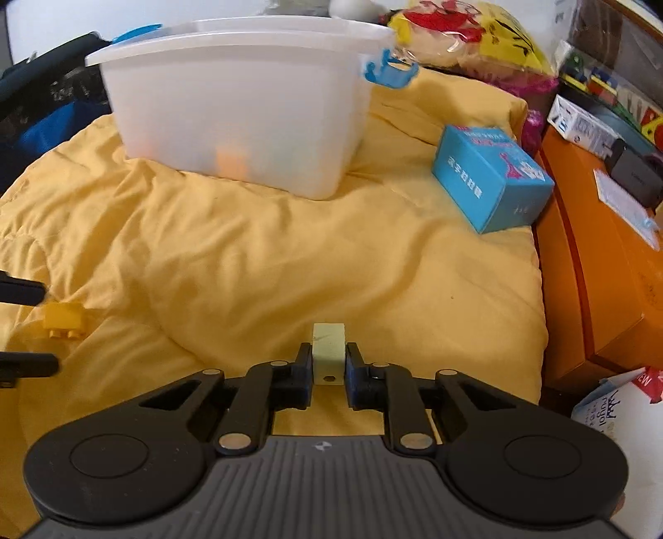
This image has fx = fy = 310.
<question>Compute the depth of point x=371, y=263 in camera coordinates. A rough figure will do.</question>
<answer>21 cm</answer>
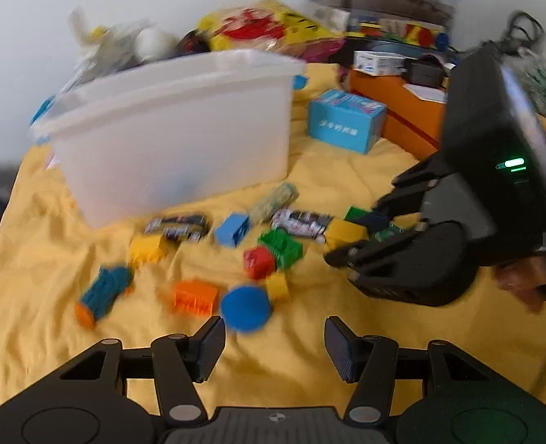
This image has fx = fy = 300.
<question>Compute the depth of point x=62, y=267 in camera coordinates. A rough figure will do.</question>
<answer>25 cm</answer>
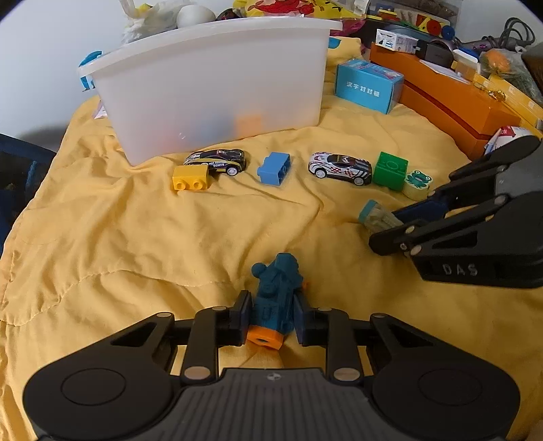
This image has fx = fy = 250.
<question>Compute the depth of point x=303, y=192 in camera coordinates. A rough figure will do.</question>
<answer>22 cm</answer>
